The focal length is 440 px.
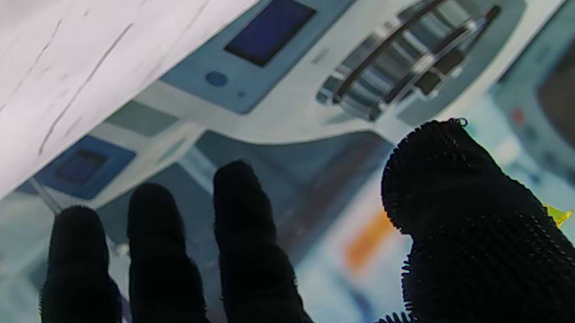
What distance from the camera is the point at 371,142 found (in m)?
0.585

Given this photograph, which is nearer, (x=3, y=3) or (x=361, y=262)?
(x=3, y=3)

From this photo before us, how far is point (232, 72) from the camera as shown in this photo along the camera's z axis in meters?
0.588

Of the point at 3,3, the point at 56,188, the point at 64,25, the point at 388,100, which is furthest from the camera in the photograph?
the point at 388,100

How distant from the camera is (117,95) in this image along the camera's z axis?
0.257 meters

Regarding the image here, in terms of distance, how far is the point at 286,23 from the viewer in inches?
24.40

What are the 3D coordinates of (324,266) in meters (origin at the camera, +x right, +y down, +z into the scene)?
(0.040, 0.121, 0.517)

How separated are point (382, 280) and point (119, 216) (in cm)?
31.5

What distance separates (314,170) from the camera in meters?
0.557

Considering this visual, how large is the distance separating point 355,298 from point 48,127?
39.6 cm

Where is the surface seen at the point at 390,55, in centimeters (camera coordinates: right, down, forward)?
(13.5, -14.4, 63.4)

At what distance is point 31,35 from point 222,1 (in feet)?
0.466

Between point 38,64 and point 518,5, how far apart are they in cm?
69.7

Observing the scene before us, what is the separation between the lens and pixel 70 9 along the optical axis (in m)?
0.157

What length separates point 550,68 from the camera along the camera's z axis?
0.662 m

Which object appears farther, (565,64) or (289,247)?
(565,64)

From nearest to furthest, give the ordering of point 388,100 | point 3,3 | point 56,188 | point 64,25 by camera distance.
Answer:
point 3,3, point 64,25, point 56,188, point 388,100

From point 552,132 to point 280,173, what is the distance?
35.5cm

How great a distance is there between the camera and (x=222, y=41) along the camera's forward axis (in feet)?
1.951

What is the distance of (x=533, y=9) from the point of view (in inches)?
27.27

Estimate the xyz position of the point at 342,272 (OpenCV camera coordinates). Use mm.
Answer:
(61, 128, 518)

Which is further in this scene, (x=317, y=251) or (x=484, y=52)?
(x=484, y=52)

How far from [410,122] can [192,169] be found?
0.938 ft
